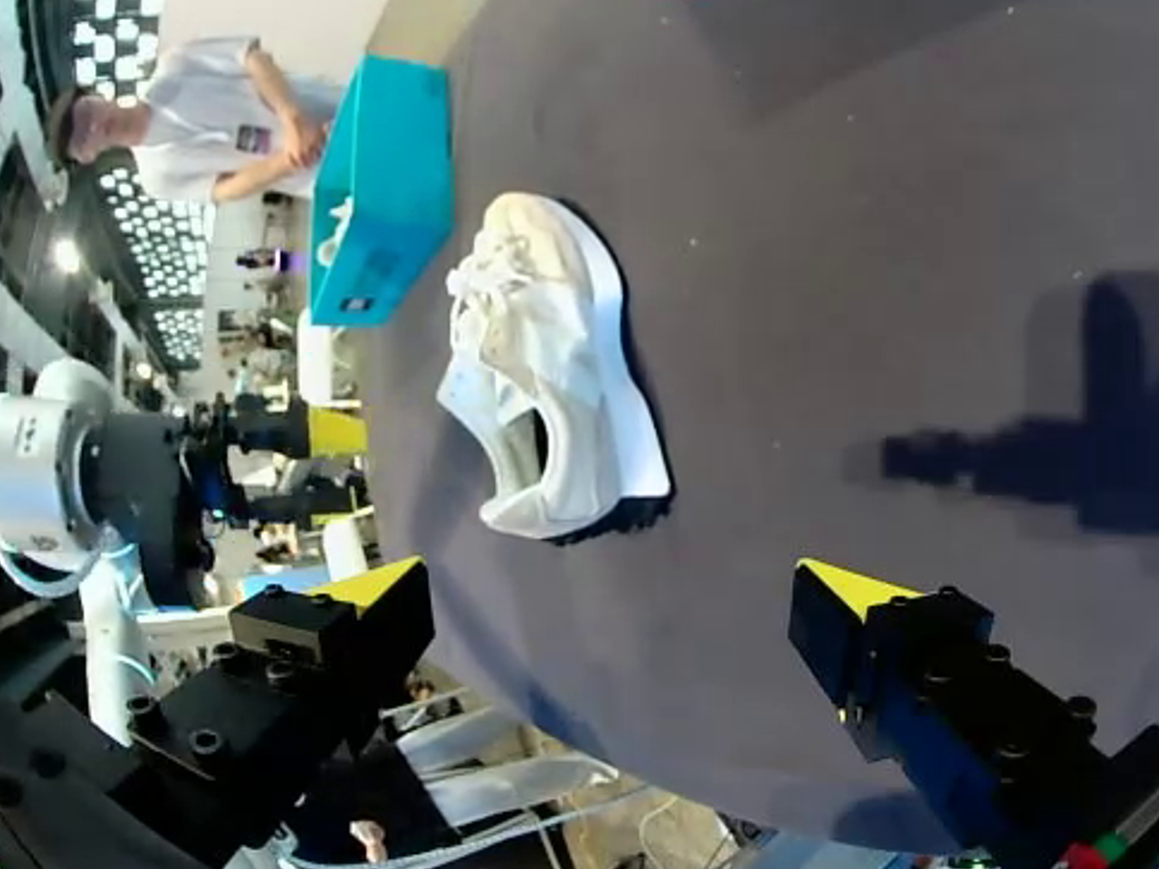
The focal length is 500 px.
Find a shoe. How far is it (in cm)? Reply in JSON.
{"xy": [559, 374], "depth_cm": 31.6}
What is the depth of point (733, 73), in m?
0.28
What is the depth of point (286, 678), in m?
0.06
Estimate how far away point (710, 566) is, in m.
0.32
